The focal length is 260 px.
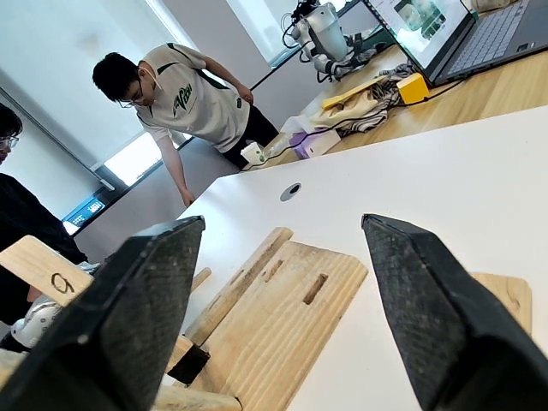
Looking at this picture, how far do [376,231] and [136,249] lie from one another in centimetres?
7.6

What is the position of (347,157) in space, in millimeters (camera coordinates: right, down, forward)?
(133, -109, 514)

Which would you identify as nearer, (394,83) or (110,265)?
(110,265)

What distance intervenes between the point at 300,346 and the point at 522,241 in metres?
0.20

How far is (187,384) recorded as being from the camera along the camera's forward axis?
0.938 feet

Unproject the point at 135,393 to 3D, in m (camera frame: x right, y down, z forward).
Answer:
(-0.034, 0.042, 0.061)

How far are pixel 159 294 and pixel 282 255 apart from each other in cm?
28.3

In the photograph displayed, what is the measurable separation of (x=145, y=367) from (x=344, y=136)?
2.164 ft

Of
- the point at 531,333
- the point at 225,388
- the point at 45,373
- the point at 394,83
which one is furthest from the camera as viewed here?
the point at 394,83

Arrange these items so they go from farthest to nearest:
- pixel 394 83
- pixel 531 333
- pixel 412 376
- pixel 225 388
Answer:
pixel 394 83
pixel 225 388
pixel 531 333
pixel 412 376

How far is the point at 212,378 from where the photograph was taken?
26.7 cm

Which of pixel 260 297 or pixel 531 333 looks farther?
pixel 260 297

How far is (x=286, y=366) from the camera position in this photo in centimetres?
23.2

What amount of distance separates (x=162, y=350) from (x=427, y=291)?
70 mm

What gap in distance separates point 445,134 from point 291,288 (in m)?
0.31

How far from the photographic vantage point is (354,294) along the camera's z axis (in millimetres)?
261

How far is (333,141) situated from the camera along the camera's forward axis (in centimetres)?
65.2

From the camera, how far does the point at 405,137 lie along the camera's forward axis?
42.8cm

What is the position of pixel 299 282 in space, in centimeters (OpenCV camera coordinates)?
(2.1, 7.7, 28.5)

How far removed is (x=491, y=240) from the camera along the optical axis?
22.4cm

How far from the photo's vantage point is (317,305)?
0.24 meters

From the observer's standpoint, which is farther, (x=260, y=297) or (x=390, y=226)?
(x=260, y=297)

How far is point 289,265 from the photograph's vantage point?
1.052 ft
